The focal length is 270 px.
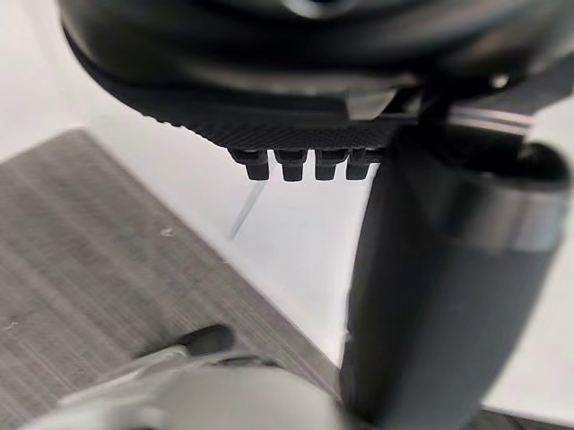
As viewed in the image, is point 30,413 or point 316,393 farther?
point 30,413

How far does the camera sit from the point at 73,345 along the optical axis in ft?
1.59

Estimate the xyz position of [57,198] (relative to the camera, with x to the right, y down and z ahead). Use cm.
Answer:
(-51.6, -6.4, 56.0)

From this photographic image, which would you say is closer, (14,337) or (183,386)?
(183,386)

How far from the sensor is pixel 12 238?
50.6cm

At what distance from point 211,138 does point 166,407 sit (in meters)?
0.08

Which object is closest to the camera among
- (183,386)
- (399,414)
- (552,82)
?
(552,82)

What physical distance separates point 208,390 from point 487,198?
3.54 inches

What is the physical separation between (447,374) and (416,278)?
2.5 cm

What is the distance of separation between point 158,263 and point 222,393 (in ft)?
1.94

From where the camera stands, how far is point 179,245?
61.9 cm

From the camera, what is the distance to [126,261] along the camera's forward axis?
570 millimetres

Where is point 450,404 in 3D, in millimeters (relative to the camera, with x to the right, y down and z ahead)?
(34, 41, 62)

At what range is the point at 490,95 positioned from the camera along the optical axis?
0.149 feet

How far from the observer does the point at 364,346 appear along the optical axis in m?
0.07

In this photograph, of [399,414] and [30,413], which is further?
[30,413]

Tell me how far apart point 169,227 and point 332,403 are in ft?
2.09

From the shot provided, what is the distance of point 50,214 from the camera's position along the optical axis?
54.5cm

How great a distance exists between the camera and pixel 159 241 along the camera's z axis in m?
0.61

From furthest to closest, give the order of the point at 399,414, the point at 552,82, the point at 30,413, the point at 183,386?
the point at 30,413, the point at 183,386, the point at 399,414, the point at 552,82

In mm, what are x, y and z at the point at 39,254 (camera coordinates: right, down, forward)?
(-512, 51, 515)

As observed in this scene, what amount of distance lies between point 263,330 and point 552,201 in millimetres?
646

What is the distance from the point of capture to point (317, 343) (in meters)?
0.63
